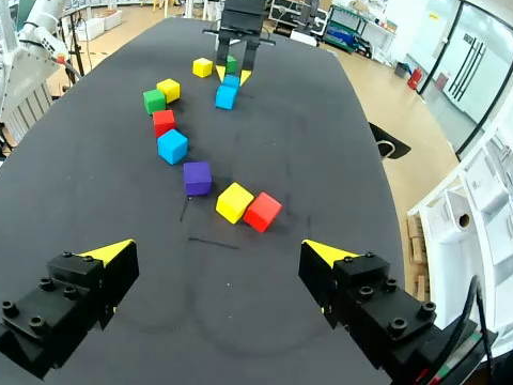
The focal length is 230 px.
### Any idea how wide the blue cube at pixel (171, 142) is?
roughly 4.1 cm

